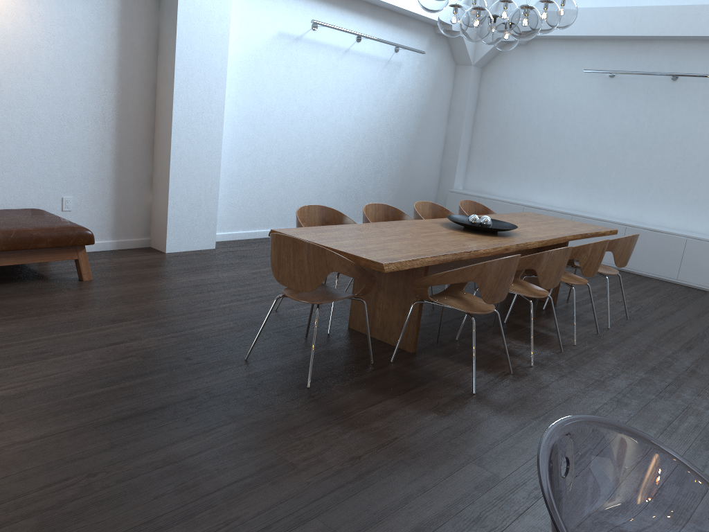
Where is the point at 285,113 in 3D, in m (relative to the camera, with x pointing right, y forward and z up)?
(-0.82, 7.30, 1.81)

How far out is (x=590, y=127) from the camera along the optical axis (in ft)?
28.5

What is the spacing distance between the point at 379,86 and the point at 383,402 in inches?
234

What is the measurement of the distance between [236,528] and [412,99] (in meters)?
7.69

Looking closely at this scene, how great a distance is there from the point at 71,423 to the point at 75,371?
23.1 inches

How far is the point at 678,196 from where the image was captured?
8.03 metres

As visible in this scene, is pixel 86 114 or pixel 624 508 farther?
pixel 86 114

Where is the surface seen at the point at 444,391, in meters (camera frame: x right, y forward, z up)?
(0.54, 3.69, -0.75)

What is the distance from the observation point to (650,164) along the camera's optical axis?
822 cm

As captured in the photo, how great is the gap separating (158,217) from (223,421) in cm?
366

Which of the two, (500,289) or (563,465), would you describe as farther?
(500,289)

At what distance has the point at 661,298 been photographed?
6.80 m

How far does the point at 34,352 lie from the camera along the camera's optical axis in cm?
354

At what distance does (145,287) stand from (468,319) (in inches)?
106

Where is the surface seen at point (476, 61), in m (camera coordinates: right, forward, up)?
(1.88, 9.43, 3.13)

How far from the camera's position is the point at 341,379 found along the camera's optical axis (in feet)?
12.1

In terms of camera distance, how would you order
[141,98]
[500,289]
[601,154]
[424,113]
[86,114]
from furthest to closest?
[424,113]
[601,154]
[141,98]
[86,114]
[500,289]

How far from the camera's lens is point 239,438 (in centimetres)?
289

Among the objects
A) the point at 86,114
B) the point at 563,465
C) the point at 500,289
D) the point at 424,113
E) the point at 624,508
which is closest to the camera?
the point at 624,508

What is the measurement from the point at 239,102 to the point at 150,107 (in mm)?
1081

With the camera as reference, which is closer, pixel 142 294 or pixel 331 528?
pixel 331 528

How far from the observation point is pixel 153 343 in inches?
152

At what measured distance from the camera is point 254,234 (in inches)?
290
